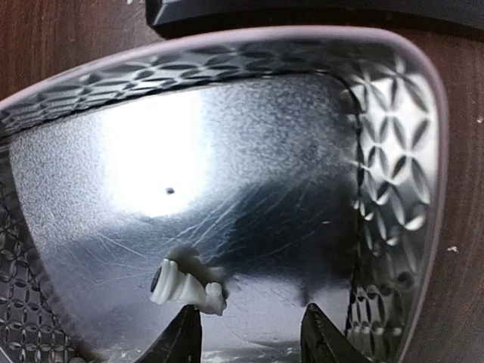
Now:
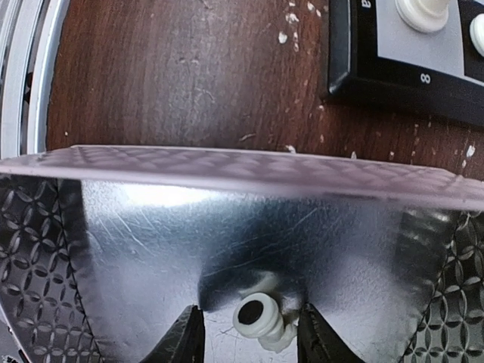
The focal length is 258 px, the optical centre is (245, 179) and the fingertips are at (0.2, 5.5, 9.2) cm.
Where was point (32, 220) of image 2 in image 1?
out of view
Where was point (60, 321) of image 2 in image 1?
[29, 320]
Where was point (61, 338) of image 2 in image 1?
[33, 335]
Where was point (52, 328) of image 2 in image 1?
[22, 326]
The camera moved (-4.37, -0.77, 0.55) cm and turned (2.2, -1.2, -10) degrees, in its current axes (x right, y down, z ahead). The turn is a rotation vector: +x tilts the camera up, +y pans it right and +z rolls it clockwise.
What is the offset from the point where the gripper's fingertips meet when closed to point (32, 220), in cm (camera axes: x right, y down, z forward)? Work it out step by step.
In image 1: out of view, so can't triangulate
Estimated depth ≈ 7.8 cm
Right of the camera ≈ -8.7 cm
Down from the camera ≈ 1.7 cm
From the fingertips = (right, down, depth) − fingertips = (-8.7, 1.7, 7.8) − (0.2, 5.5, 9.2) = (-8.9, -3.8, -1.4) cm
Between the fingers? no
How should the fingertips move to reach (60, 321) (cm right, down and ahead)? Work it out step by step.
In image 1: (29, 320)
Lens distortion: too large to triangulate
Estimated depth ≈ 8.9 cm
Right of the camera ≈ -9.0 cm
Down from the camera ≈ 6.9 cm
From the fingertips = (right, down, depth) − fingertips = (-9.0, 6.9, 8.9) − (0.2, 5.5, 9.2) = (-9.2, 1.4, -0.3) cm
Between the fingers? no
